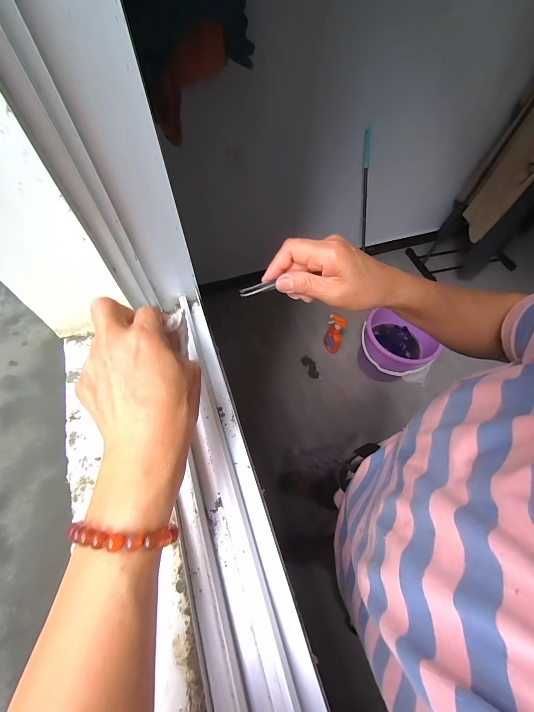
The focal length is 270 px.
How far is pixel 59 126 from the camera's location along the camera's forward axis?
175 millimetres

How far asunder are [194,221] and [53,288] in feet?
3.262

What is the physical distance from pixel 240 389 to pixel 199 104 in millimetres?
1022

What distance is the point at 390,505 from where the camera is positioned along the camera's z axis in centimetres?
21.9

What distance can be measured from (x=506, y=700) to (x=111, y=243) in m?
0.363

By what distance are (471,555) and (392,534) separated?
62mm

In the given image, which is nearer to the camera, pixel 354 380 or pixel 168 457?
pixel 168 457

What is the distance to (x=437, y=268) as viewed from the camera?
71.77 inches

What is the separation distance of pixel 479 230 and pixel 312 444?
147.8 centimetres

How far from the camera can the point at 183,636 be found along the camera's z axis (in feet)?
0.654

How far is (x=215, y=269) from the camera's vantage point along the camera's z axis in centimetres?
142.7

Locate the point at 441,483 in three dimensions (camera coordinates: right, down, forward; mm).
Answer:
(122, 89, 190)

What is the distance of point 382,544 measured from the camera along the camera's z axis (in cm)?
20.0

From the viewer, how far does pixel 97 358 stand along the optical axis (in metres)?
0.173

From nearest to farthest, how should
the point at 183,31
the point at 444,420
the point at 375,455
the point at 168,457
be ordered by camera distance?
1. the point at 168,457
2. the point at 444,420
3. the point at 375,455
4. the point at 183,31

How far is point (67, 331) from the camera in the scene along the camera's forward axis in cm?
30.9

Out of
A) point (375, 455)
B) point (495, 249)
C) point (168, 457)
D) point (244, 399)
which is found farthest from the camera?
point (495, 249)

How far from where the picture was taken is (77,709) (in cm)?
10.6

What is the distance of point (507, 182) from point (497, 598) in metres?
1.878

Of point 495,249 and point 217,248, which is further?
point 495,249

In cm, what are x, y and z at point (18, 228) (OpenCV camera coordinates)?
(-19.7, -10.1, 21.5)

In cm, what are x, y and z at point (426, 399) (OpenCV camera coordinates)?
(79.9, 22.0, 135.4)
